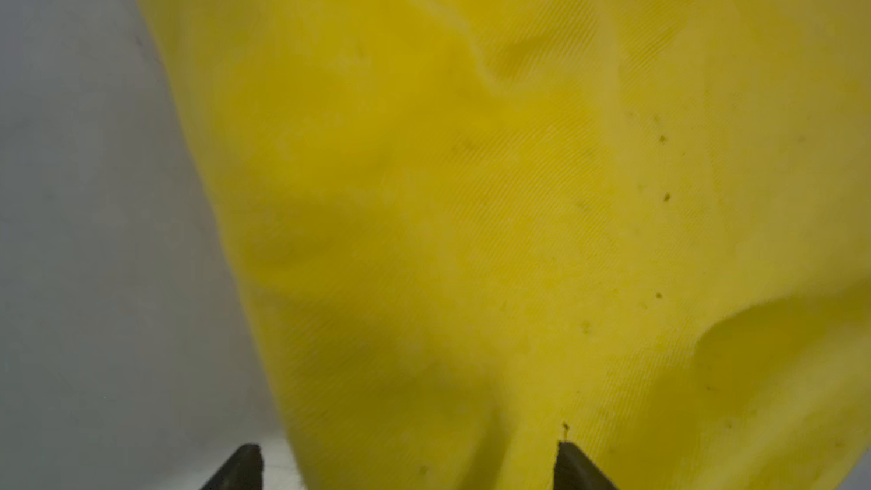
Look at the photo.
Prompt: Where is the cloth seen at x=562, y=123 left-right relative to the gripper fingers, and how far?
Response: right by 58 mm

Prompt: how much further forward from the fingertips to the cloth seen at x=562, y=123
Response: 65 mm

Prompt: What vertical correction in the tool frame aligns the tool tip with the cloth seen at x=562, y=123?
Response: up by 62 mm

